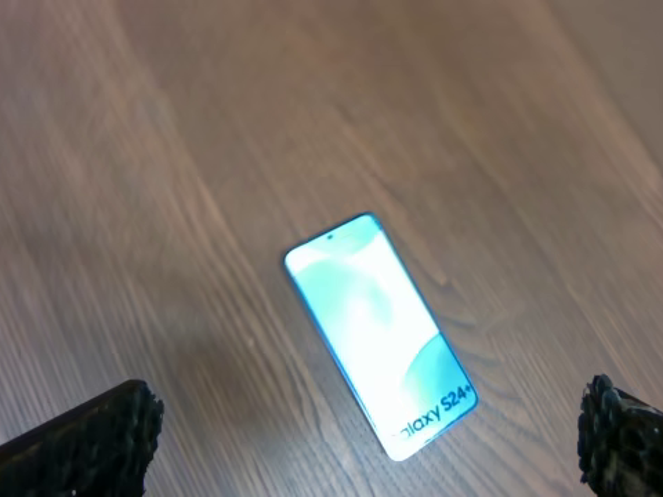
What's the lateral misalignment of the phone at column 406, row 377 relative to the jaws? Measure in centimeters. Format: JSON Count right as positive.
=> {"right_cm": 2.2}
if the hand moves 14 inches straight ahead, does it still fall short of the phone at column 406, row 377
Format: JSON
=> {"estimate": false}
